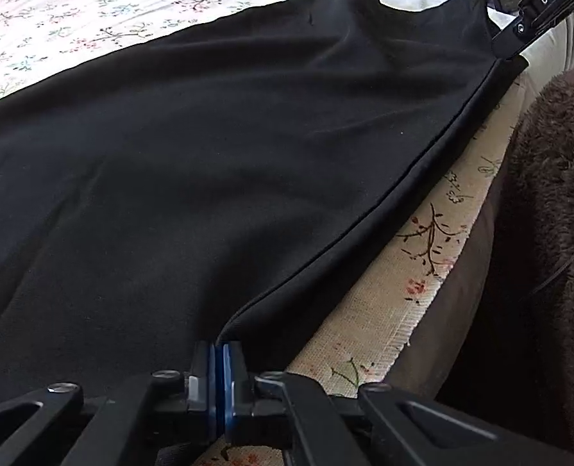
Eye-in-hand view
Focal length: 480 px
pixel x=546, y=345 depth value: 0.206 m
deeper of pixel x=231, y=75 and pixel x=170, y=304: Pixel x=231, y=75
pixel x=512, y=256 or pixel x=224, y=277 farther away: Pixel x=512, y=256
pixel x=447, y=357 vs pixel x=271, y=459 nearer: Pixel x=271, y=459
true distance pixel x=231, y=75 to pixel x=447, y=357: 0.221 m
